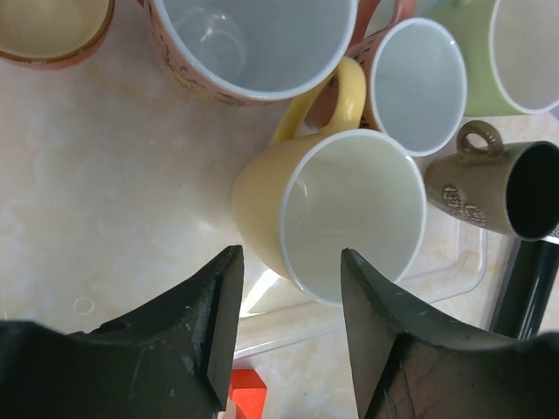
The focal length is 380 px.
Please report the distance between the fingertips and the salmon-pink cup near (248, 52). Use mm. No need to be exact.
146
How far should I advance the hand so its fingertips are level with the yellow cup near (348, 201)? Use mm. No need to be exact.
59
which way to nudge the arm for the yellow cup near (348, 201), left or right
right
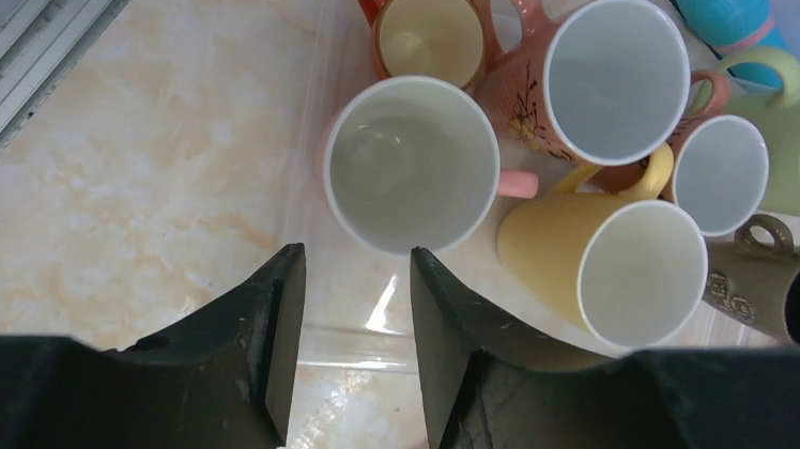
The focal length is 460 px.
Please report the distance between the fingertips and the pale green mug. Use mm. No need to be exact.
291
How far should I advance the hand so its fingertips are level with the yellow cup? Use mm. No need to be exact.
69
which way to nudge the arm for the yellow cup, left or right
right
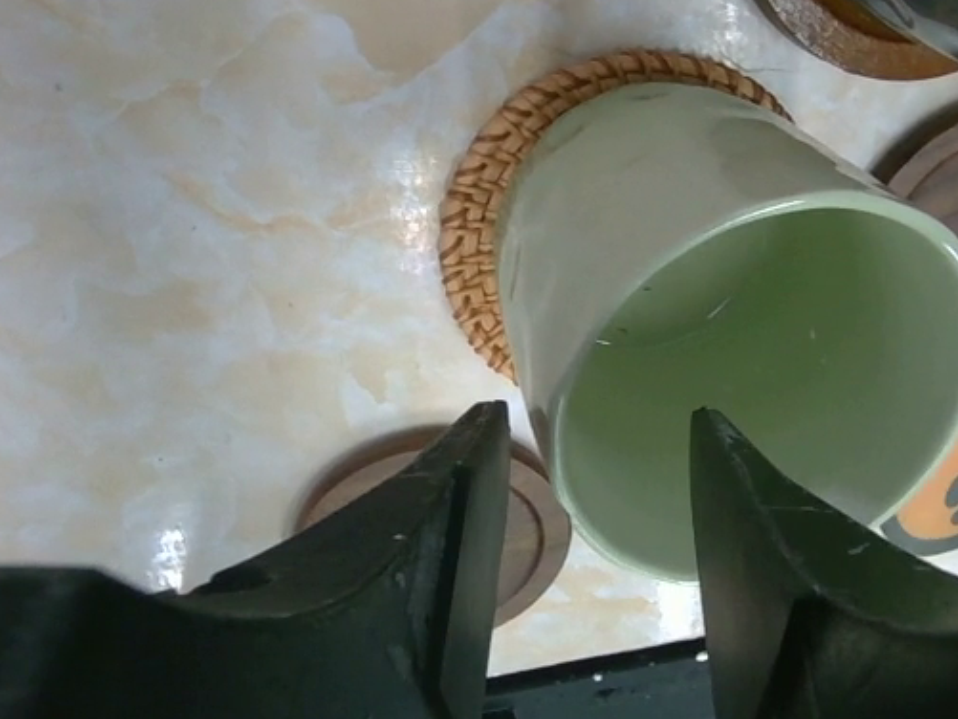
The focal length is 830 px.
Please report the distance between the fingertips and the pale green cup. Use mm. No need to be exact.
87
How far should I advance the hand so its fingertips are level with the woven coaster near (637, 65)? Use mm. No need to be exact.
101
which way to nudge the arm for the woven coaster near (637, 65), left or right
right
